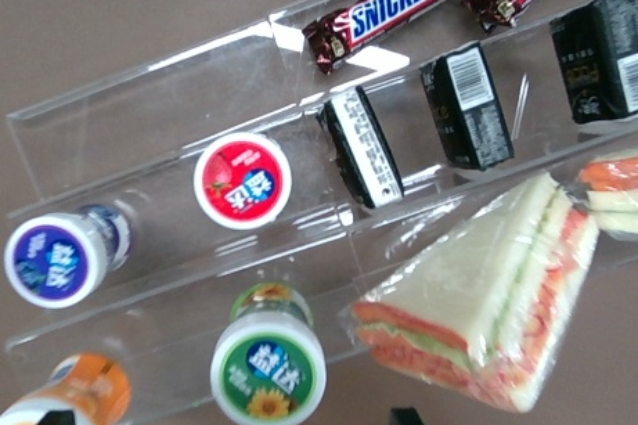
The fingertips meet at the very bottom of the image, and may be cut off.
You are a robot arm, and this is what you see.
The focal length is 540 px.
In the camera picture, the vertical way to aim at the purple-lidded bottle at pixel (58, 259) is up.
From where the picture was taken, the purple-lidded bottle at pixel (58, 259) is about 12.1 in away.
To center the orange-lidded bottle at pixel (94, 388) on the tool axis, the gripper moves 3.6 in left and 2.2 in down.
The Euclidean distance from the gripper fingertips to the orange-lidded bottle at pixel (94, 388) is 7.0 in.
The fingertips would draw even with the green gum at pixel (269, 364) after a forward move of 3.6 in.
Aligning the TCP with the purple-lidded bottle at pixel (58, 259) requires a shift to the left.
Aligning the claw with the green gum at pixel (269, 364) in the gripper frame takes 0.3 in right and 0.8 in down.
